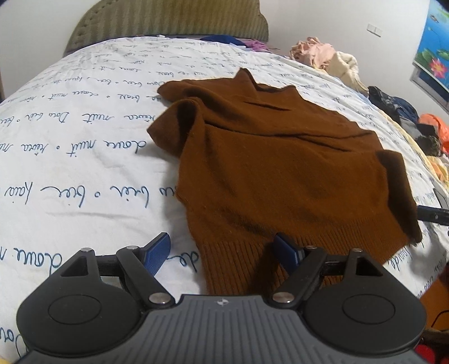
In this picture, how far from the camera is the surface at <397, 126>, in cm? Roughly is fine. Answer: 56 cm
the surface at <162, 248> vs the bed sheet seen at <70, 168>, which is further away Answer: the bed sheet seen at <70, 168>
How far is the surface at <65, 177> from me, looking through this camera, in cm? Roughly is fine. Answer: 16 cm
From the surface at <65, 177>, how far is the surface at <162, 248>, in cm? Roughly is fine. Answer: 13 cm
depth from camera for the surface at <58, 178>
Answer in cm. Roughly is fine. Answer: 16 cm
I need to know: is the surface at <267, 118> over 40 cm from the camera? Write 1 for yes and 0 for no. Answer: 0
